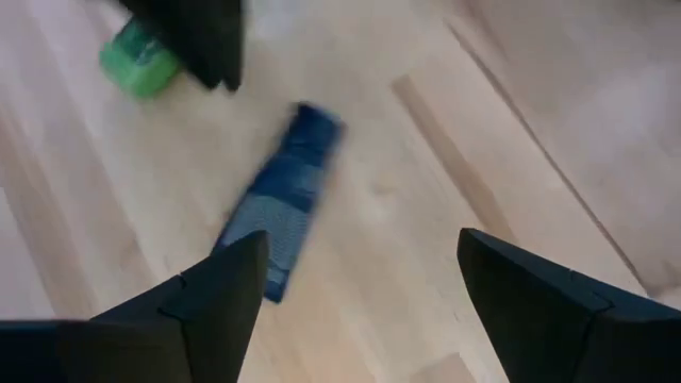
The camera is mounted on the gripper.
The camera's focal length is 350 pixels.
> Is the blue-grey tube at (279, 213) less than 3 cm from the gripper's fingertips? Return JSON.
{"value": false}
